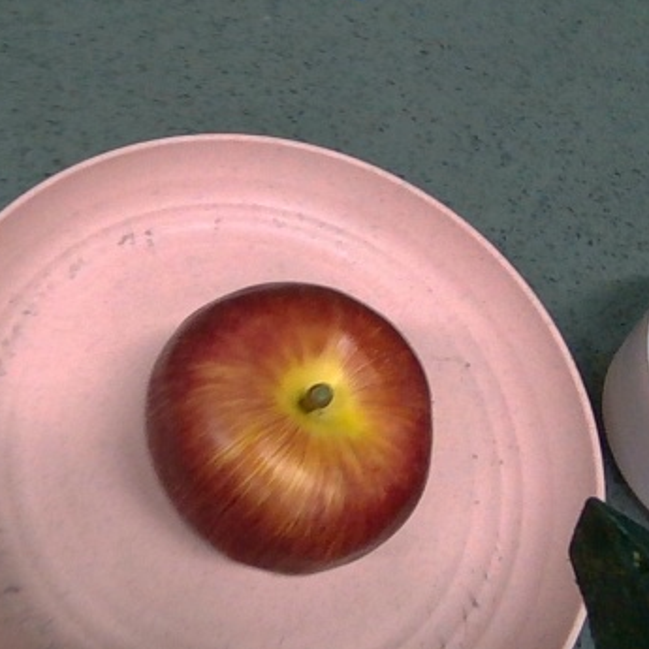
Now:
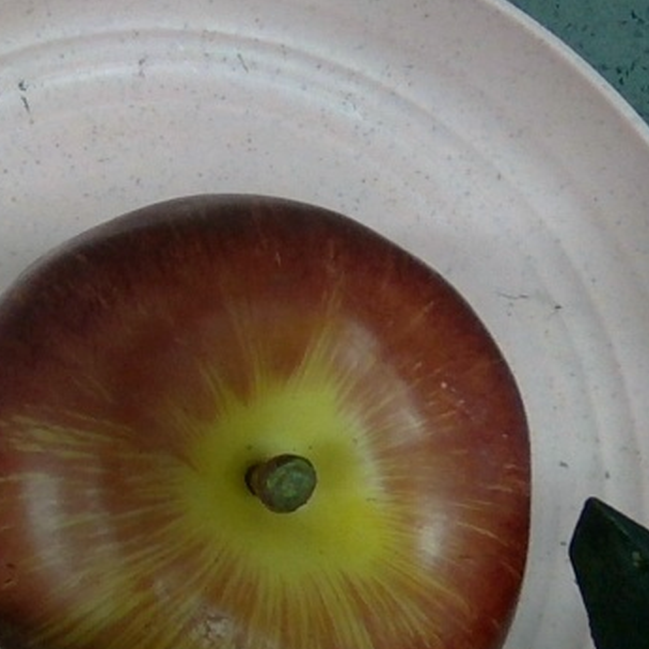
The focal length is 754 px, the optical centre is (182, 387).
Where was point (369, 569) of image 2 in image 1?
[358, 433]
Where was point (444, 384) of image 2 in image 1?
[387, 360]
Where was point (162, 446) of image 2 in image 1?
[267, 378]
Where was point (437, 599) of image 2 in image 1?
[387, 449]
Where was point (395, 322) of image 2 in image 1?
[366, 332]
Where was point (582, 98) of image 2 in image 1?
[471, 246]
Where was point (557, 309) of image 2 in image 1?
[467, 366]
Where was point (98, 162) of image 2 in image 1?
[193, 277]
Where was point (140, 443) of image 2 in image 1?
[257, 376]
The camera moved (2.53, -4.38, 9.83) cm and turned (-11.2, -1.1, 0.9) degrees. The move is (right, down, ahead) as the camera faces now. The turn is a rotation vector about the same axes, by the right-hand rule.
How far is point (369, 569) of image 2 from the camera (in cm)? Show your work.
Same point in image 1: (358, 433)
Lens distortion: small
Corrected for the turn = (358, 433) rotated by (11.2, 1.1, -0.9) degrees = (374, 282)
Shift in y = 282 − 569 = -287 px
Pixels from centre = 282 − 387 = -105 px
Depth = (focal length × move down − pixels from centre × move ahead) ÷ shift = (754 × (-4.38) − (-105) × 9.83) ÷ (-287) = (-3302.52 − (-1032.15)) ÷ (-287) = -2270.37 ÷ (-287) = 7.9 cm
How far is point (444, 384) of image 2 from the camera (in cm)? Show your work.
Same point in image 1: (387, 360)
Lens distortion: small
Corrected for the turn = (387, 360) rotated by (11.2, 1.1, -0.9) degrees = (407, 205)
Shift in y = 205 − 384 = -179 px
Pixels from centre = 205 − 387 = -182 px
Depth = (focal length × move down − pixels from centre × move ahead) ÷ shift = (754 × (-4.38) − (-182) × 9.83) ÷ (-179) = (-3302.52 − (-1789.06)) ÷ (-179) = -1513.46 ÷ (-179) = 8.5 cm
